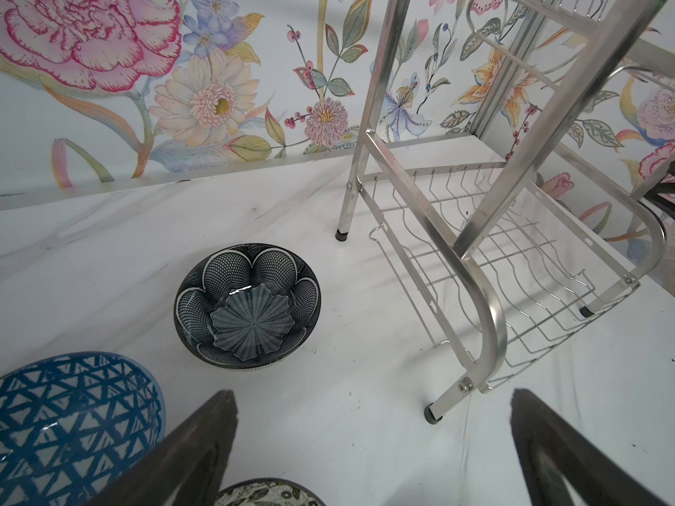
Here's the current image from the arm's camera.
If you were moving the blue lattice bowl at 60,420 instead, would you move it left or right, as the camera sees it, to put it dead centre?
Answer:
right
If the camera pans steadily, which direction, left or right, keeps the blue lattice bowl at 60,420 in view the longest?
Answer:
left
